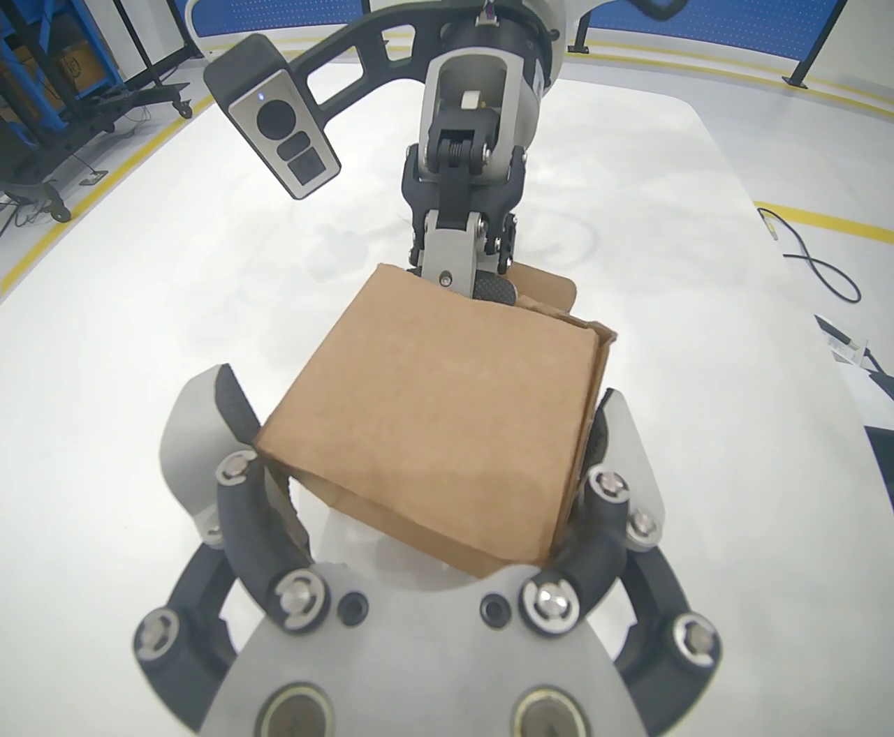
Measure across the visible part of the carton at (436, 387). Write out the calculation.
True size: about 8.6 cm
Opposite edges: (327, 334), (584, 460)
Size in the image = sqrt((584 - 327)^2 + (460 - 334)^2) = 286 px
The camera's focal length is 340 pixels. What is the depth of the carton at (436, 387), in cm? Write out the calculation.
Distance from the camera = focal length * true size / size in the image = 340 * 8.6 / 286 = 10.2 cm
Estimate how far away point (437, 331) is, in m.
0.109
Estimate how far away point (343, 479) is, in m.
0.085
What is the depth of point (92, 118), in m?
1.607
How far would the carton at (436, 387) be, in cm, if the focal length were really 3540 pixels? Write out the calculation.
Distance from the camera = focal length * true size / size in the image = 3540 * 8.6 / 286 = 106.4 cm
